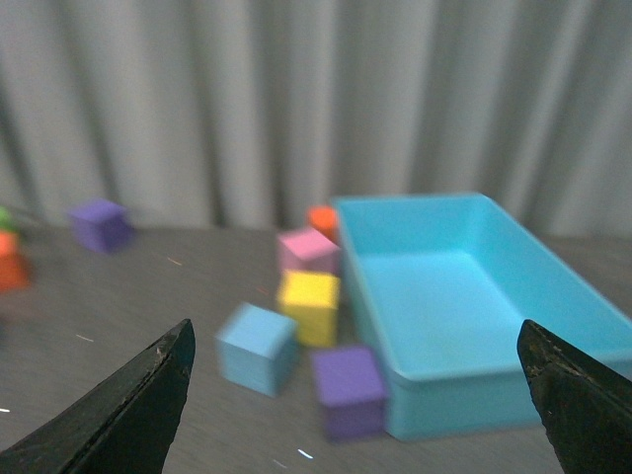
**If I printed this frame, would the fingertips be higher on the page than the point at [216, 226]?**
No.

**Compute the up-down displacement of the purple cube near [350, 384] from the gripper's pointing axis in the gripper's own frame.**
0.214m down in the wrist view.

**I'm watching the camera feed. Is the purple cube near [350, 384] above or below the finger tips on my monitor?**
In the frame, the purple cube near [350, 384] is below the finger tips.

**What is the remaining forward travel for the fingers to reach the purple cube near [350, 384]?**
0.162m forward.

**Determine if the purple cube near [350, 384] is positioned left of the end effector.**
no

